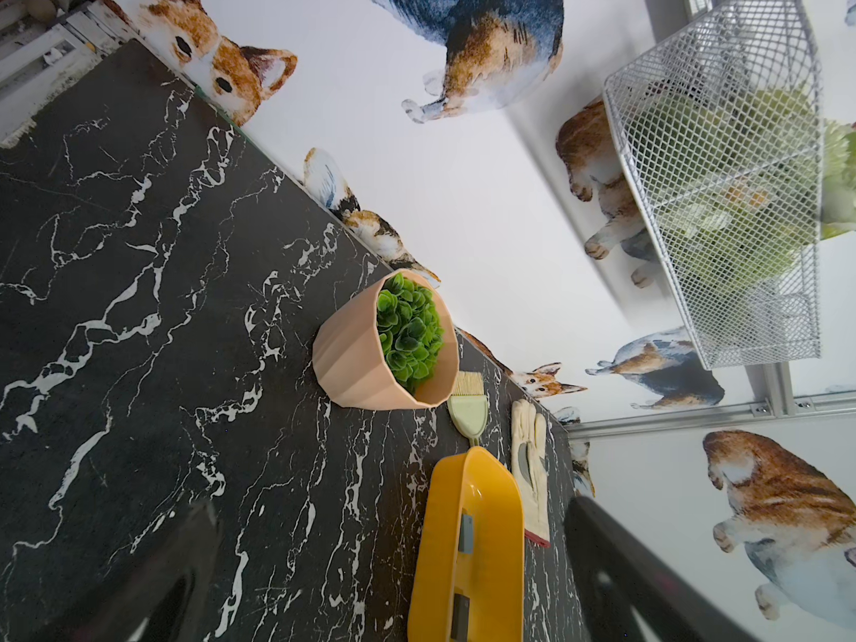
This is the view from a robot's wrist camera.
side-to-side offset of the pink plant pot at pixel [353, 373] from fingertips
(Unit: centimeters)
Roughly 4.0cm to the left.
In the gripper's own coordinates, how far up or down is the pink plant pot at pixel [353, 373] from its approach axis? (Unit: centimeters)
Go 11.6cm down.
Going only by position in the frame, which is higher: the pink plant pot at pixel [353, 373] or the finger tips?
The pink plant pot at pixel [353, 373] is higher in the frame.
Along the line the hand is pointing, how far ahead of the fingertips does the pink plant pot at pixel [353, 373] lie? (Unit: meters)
Something like 0.223m.
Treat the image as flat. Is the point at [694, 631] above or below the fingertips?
In the image, the point at [694, 631] is below the fingertips.
